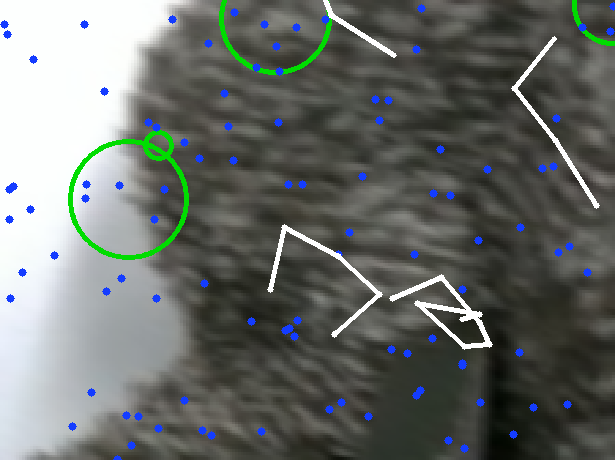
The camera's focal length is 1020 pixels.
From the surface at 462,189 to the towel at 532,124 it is 10 mm.
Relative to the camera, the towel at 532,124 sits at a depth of 84 mm.
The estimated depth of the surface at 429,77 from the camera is 89 mm.
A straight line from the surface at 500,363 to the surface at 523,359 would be 4 mm long.
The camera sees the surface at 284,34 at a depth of 93 mm.
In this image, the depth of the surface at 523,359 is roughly 86 mm.
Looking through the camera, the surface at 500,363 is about 89 mm away.
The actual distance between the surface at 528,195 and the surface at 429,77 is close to 13 mm.
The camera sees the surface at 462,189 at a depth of 91 mm.
